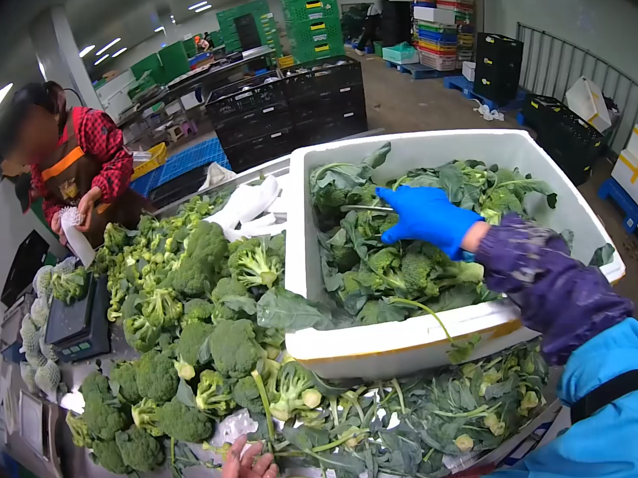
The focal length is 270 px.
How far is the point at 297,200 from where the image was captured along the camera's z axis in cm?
46.1

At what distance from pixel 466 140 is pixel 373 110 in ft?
8.287

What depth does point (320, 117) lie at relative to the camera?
6.298 feet

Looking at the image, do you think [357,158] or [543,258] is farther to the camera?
[357,158]

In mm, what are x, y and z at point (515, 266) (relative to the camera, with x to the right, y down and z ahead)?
(201, 26, 220)

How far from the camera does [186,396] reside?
1.433 ft

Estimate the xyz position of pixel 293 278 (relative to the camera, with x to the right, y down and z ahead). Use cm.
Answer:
(-3.4, 5.3, 35.9)

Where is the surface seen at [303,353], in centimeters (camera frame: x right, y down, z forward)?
(-1.9, 13.2, 29.1)

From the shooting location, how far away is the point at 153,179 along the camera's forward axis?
2.380 meters

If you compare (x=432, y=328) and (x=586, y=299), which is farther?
(x=432, y=328)

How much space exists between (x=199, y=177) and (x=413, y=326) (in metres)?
1.790

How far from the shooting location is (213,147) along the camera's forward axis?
2.496 meters

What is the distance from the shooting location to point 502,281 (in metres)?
0.236

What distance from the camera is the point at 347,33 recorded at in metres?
4.441

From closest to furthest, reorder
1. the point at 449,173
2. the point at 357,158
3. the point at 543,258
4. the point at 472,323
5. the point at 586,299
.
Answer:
1. the point at 586,299
2. the point at 543,258
3. the point at 472,323
4. the point at 449,173
5. the point at 357,158

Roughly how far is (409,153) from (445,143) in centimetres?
9.1

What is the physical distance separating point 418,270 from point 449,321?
119mm

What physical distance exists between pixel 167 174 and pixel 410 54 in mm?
3424

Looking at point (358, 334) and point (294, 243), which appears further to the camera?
point (294, 243)

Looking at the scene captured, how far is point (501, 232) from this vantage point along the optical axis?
23.7 cm

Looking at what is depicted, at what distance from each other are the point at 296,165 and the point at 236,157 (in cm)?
168.0

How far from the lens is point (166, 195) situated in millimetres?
1713

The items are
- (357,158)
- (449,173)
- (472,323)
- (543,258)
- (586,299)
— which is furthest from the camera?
(357,158)
